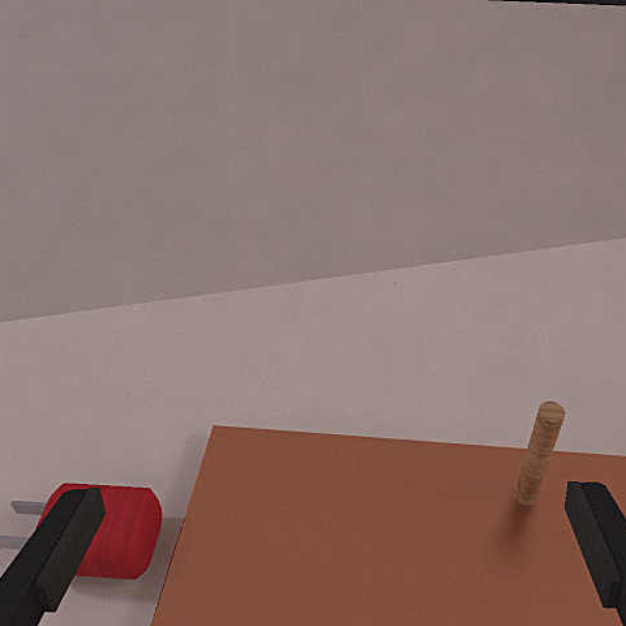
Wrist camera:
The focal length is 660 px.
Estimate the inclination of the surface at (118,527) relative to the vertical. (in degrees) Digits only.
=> 87
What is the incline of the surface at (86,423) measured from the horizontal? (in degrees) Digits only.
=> 0
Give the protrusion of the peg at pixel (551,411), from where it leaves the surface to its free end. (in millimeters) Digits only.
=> 48
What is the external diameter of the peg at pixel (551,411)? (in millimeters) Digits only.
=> 8
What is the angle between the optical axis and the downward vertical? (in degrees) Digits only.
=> 46
